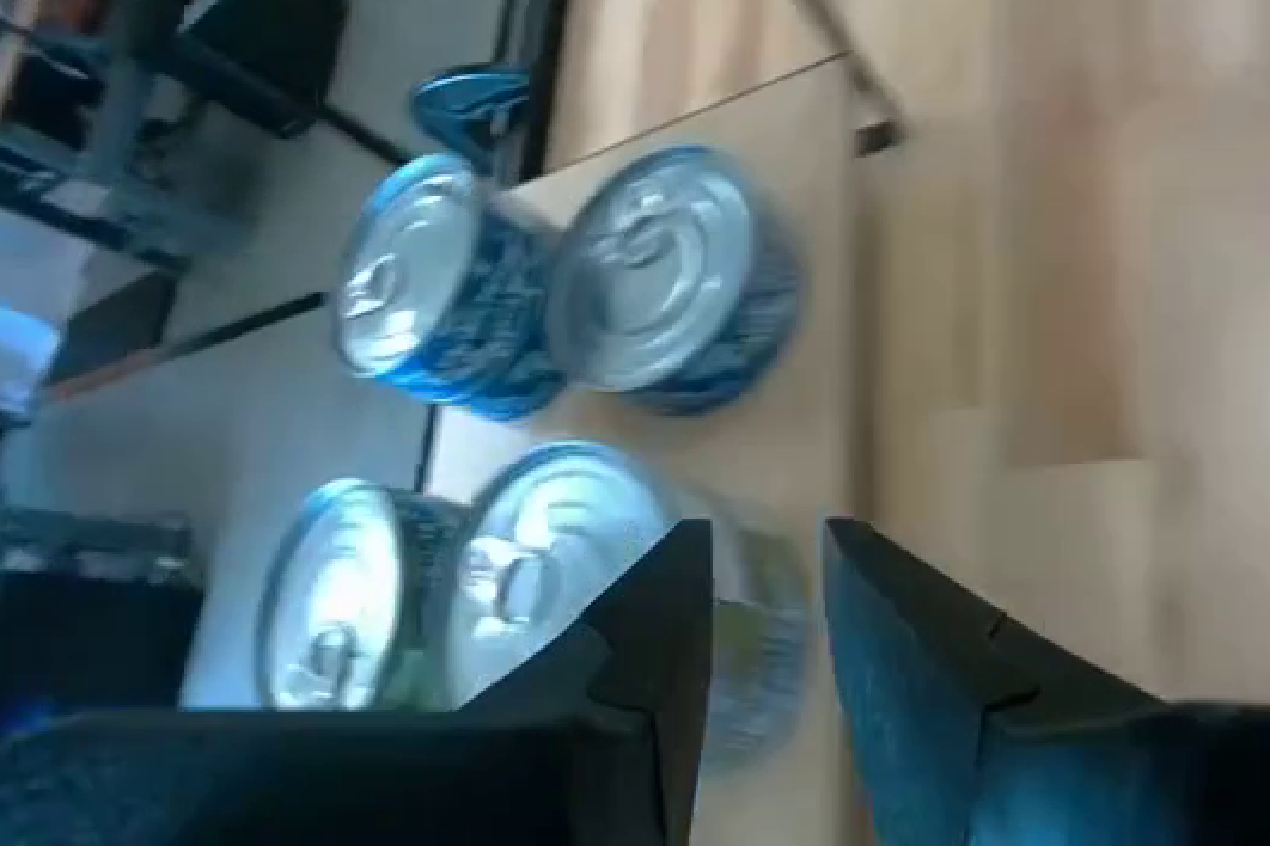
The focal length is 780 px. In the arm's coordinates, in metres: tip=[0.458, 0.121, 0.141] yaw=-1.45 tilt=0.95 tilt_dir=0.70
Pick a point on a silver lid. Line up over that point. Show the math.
Silver lid: at (656, 259)
Spot straight below the gripper: (1062, 652)
Offset right in the image ≈ -0.079 m
Offset up in the image ≈ 0.118 m
Image right, in the arm's axes = (cos(yaw), sin(yaw)) = (cos(-1.45), sin(-1.45)) = (0.121, -0.993)
Image up, in the arm's axes = (-sin(yaw), cos(yaw)) = (0.993, 0.121)
Move = offset right × image right + offset up × image up = -0.079 × (0.121, -0.993) + 0.118 × (0.993, 0.121) = (0.108, 0.093) m
Goal = tip + move = (0.458, 0.121) + (0.108, 0.093) = (0.566, 0.214) m
Length of the move = √(0.108² + 0.093²) = 0.143 m
Lined up before moving (within 0.02 m)? 0.143 ≥ 0.02, so no
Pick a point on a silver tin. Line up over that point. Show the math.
Silver tin: at (369, 543)
Spot straight below the gripper: (1062, 652)
Offset right in the image ≈ -0.162 m
Offset up in the image ≈ 0.033 m
Image right, in the arm's axes = (cos(yaw), sin(yaw)) = (cos(-1.45), sin(-1.45)) = (0.121, -0.993)
Image up, in the arm's axes = (-sin(yaw), cos(yaw)) = (0.993, 0.121)
Move = offset right × image right + offset up × image up = -0.162 × (0.121, -0.993) + 0.033 × (0.993, 0.121) = (0.013, 0.165) m
Goal = tip + move = (0.458, 0.121) + (0.013, 0.165) = (0.471, 0.286) m
Length of the move = √(0.013² + 0.165²) = 0.166 m
Lined up before moving (within 0.02 m)? 0.166 ≥ 0.02, so no
